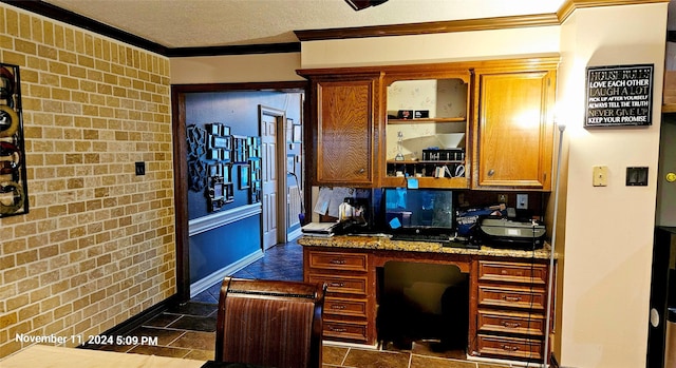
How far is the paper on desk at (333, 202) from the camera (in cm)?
357.6
